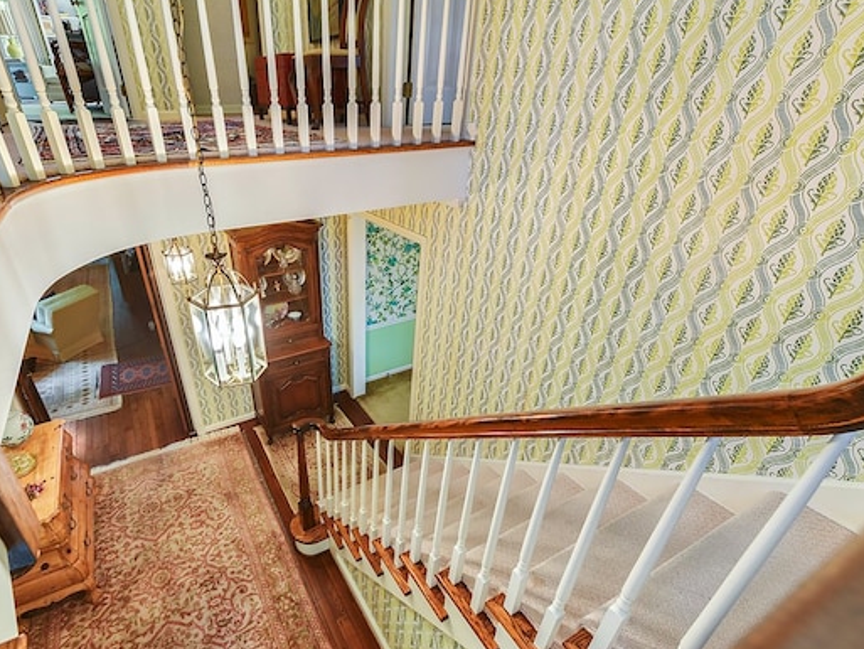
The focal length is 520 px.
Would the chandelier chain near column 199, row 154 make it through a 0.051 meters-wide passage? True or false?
true
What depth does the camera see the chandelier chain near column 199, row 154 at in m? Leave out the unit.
1.78
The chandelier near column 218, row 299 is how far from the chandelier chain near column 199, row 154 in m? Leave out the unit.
0.50
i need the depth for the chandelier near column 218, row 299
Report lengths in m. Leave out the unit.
1.86
